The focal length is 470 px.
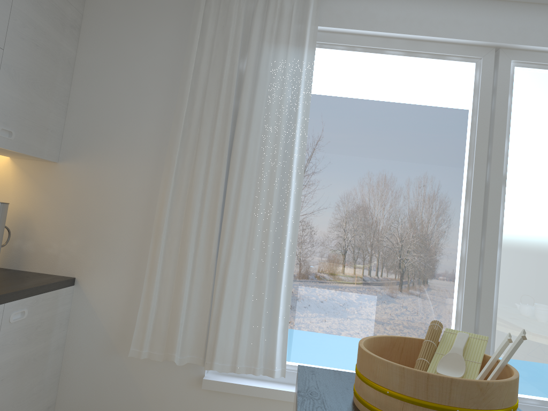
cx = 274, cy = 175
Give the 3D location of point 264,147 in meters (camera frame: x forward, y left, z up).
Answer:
(2.46, 0.05, 0.15)

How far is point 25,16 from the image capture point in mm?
2177

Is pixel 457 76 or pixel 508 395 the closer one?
pixel 508 395

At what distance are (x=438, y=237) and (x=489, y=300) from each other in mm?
403

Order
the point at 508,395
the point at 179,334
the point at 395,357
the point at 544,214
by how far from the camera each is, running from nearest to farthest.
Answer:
the point at 508,395
the point at 395,357
the point at 179,334
the point at 544,214

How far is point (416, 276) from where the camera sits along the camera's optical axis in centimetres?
252

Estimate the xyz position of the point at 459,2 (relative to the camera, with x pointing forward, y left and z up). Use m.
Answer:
(2.58, -1.01, 0.94)

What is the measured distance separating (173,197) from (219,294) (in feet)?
1.82

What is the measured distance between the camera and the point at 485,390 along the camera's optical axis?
100 centimetres

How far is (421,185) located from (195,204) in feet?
4.00

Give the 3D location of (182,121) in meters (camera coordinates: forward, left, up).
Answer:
(2.51, 0.49, 0.29)

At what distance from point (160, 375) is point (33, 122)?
143 centimetres

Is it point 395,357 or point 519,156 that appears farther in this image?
point 519,156

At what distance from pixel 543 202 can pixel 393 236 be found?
32.2 inches

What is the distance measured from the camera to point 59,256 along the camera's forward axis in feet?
8.36

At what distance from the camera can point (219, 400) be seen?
2421 millimetres

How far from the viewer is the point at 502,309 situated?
2.48 metres

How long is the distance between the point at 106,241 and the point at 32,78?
900mm

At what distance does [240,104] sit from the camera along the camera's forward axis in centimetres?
249

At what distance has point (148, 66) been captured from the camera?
264 cm

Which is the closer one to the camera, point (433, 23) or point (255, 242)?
point (255, 242)

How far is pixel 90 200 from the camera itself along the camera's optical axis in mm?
2572

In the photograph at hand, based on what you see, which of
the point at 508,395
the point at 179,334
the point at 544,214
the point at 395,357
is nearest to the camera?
the point at 508,395
